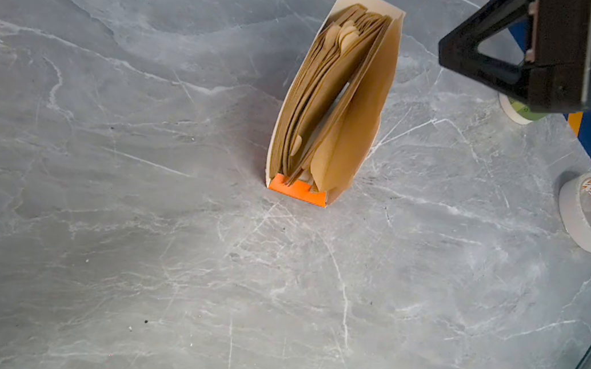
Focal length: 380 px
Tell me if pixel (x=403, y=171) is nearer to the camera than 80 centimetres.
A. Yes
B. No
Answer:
A.
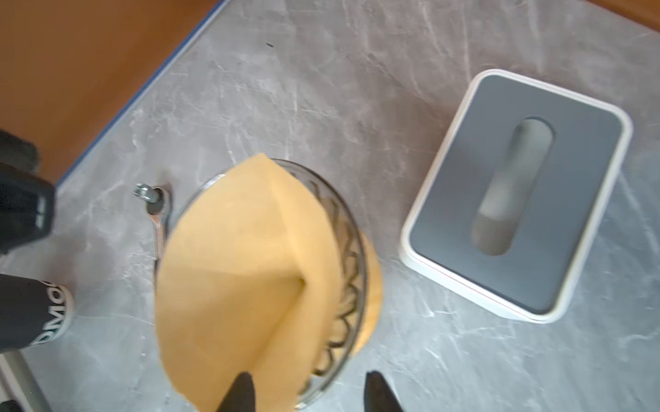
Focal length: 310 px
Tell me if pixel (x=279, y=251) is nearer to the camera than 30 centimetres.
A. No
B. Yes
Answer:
B.
